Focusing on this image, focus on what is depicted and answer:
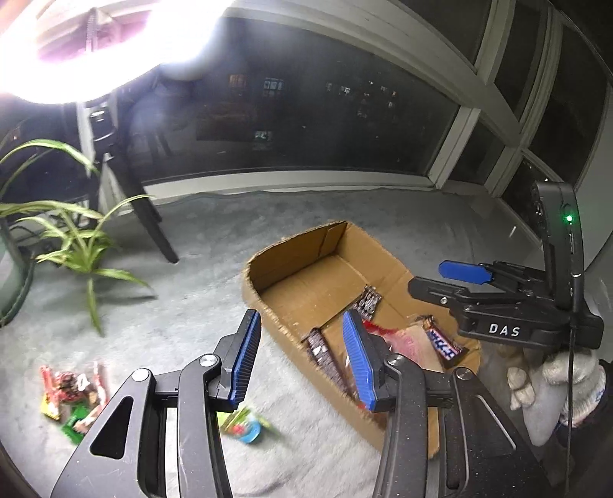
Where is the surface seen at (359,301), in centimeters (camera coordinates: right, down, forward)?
(7.2, 6.0, 29.1)

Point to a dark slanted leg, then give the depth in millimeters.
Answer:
[153, 230], 237 millimeters

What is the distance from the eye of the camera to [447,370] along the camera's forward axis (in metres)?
0.24

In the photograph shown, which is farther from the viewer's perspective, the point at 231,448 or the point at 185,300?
the point at 185,300

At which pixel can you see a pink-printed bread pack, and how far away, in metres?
[406,339], 0.219 metres

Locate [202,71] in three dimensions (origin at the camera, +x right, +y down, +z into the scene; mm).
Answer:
(-148, -273, 250)

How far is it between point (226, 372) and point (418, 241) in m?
0.46

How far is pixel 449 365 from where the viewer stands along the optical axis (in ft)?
0.76

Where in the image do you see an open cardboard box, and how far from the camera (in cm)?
[295,249], 27.7 cm

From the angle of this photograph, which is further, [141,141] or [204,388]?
[141,141]

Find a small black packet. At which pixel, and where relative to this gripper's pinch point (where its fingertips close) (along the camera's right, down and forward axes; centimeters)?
[369, 302], offset (8.5, 2.7, 15.8)

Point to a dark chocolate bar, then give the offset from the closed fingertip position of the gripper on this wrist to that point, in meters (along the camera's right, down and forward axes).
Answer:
(322, 356), offset (0.019, 0.059, 0.070)

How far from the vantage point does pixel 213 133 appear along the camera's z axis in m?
0.34

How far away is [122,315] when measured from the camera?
0.21 metres

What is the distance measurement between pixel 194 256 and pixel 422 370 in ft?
0.96

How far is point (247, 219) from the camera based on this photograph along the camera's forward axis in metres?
0.36

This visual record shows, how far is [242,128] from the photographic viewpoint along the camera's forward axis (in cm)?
35.9

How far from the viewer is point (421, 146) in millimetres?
587

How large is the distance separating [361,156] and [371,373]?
1.804 ft

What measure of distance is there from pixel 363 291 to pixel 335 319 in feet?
0.20

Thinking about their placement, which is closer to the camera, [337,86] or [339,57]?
[339,57]

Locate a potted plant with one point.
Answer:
(73, 237)

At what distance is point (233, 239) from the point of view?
329 millimetres
